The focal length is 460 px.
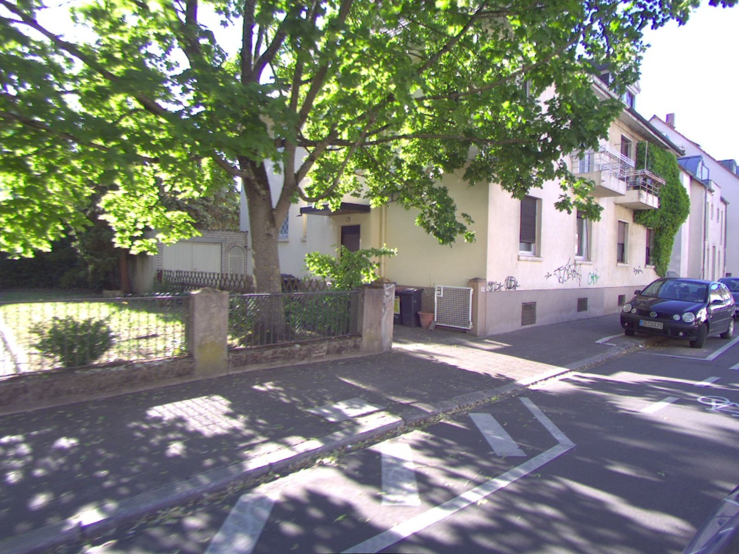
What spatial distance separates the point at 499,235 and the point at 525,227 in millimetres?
1553

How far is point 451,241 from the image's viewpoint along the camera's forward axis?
11.2m

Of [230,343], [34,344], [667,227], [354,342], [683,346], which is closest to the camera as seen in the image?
[34,344]

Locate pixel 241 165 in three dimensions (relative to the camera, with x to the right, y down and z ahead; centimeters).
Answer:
(-189, -159, 676)

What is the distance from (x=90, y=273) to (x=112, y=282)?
2442 millimetres

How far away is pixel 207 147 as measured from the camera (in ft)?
14.8

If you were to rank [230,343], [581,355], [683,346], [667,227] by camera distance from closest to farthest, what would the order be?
[230,343] → [581,355] → [683,346] → [667,227]

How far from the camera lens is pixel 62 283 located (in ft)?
62.9

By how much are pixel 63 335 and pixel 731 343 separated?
1272 cm

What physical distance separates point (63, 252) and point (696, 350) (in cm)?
1963

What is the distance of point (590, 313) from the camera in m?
14.7

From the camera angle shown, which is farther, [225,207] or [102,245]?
[225,207]

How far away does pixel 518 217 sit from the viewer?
37.1 ft

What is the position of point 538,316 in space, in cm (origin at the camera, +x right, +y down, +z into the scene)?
(449, 99, 1219)

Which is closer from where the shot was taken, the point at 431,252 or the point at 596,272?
the point at 431,252

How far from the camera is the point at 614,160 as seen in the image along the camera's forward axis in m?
15.8

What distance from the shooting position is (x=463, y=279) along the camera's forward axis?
10.9 metres

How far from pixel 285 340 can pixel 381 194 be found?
6919 millimetres

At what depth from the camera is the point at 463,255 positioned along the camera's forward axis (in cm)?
1092

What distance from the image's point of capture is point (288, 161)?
5.33 metres

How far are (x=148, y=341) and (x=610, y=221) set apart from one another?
15.0 metres

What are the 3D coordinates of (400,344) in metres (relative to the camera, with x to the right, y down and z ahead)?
(0.60, 1.27, 9.04)

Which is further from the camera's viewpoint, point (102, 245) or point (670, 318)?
point (102, 245)
